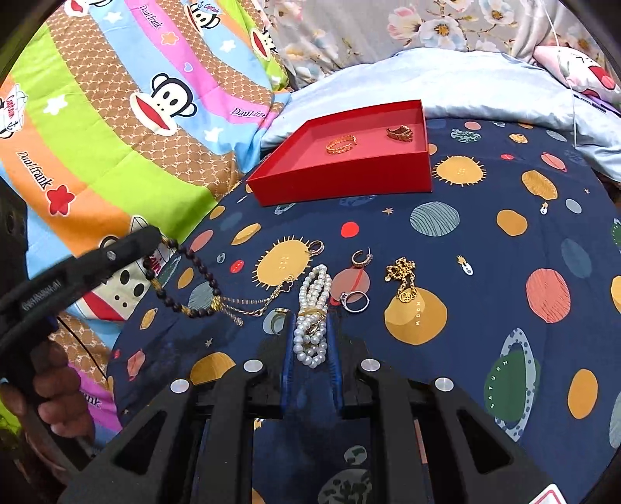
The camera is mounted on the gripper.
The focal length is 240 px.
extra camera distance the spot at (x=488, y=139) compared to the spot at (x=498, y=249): 0.10 m
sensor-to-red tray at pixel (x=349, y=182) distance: 0.26 m
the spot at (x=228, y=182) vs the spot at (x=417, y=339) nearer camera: the spot at (x=417, y=339)
